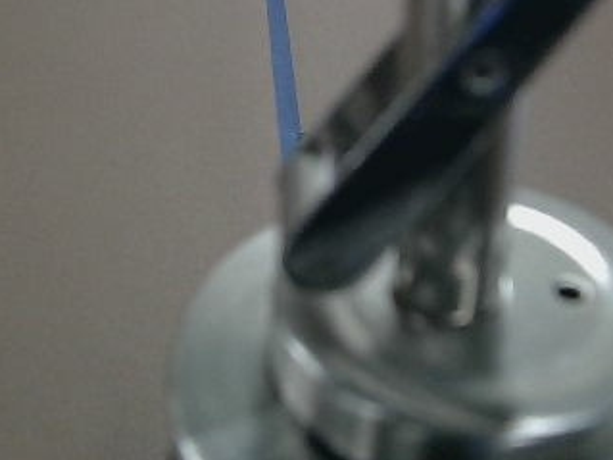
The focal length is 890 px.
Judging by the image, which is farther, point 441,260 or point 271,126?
point 271,126

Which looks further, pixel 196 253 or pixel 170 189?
pixel 170 189

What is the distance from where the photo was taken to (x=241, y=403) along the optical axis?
15.0 centimetres

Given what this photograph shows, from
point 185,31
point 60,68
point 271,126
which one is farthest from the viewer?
point 185,31

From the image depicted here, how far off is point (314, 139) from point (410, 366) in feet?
0.130

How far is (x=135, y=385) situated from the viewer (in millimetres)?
288

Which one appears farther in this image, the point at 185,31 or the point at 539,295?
the point at 185,31

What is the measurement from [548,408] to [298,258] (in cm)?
4.4

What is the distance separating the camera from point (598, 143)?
0.395 metres

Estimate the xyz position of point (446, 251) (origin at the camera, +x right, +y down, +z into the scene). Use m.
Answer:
(0.022, 0.003, 0.139)

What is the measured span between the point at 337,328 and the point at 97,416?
15.7 centimetres

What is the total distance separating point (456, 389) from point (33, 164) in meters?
0.273

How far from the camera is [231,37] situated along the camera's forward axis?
0.448 m

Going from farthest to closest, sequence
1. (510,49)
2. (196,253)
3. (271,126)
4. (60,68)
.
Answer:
(60,68), (271,126), (196,253), (510,49)

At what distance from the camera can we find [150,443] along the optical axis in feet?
0.895

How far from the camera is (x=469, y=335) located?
0.469 feet

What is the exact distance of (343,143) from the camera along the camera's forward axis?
0.448ft

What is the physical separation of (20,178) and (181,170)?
2.53 inches

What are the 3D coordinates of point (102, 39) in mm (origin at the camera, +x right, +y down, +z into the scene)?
(-102, -95, 440)

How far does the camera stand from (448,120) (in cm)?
12.3

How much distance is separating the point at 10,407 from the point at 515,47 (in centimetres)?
21.8

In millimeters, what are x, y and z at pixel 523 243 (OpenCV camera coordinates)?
(39, 2, 159)

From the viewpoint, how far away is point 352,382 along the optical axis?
5.39 inches
